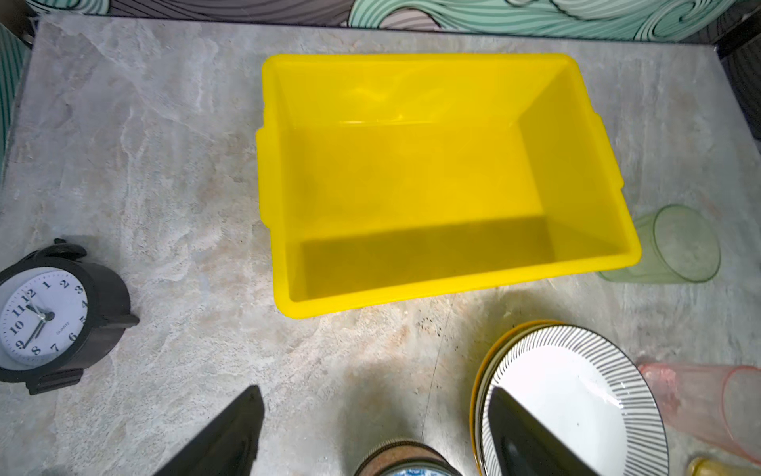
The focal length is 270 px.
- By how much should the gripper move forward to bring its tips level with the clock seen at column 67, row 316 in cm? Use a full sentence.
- The clock seen at column 67, row 316 lies ahead of the gripper tips, along the gripper axis, by 14.2 cm.
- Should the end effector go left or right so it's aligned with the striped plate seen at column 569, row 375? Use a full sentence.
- For alignment with the striped plate seen at column 569, row 375, the direction of travel is right.
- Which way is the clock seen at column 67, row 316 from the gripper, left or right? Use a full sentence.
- The lateral correction needed for the clock seen at column 67, row 316 is to the left.
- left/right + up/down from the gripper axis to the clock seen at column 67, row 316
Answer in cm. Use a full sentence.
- The sideways and vertical offset from the gripper's axis to the clock seen at column 67, row 316 is 29.2 cm to the left and 8.4 cm down.
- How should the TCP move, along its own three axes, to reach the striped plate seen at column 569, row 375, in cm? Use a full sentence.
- The TCP reaches the striped plate seen at column 569, row 375 after a tool-frame translation of 23.5 cm to the right, 18.5 cm down and 15.5 cm forward.
